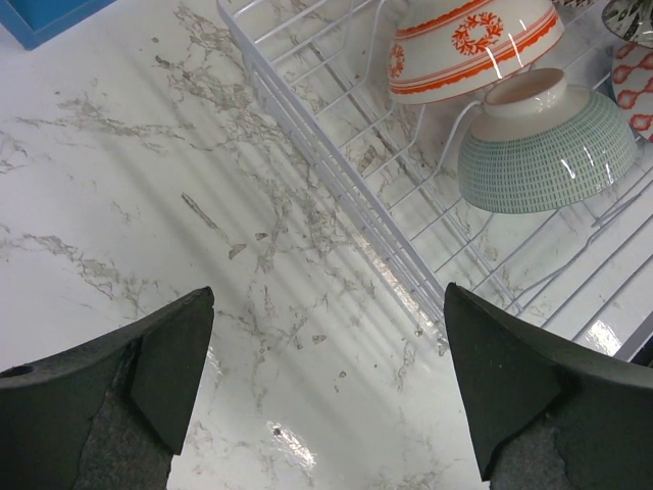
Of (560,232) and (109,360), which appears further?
(560,232)

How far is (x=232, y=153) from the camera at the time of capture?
0.30 m

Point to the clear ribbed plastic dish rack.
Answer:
(337, 173)

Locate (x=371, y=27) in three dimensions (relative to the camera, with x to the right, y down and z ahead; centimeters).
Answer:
(3.4, -18.7, 33.9)

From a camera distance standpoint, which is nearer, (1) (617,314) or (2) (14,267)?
(2) (14,267)

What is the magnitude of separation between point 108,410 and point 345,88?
0.30 meters

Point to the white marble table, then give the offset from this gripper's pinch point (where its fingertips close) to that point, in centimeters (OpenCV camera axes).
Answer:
(133, 184), offset (-14.3, -6.4, 13.9)

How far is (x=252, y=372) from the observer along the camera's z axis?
29.5 cm

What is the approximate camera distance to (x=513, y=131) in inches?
9.54

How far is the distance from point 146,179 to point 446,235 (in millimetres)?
240

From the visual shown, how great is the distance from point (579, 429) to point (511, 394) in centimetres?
2.6

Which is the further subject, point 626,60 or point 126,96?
point 626,60

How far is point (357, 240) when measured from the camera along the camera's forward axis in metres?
0.32

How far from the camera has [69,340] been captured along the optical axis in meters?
0.27

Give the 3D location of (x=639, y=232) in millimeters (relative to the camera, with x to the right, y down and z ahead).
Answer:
(292, -14, 377)

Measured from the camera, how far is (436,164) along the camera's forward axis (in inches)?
13.42

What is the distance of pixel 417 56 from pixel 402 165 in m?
0.10

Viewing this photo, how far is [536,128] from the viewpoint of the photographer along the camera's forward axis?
0.774ft

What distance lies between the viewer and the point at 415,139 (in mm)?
315
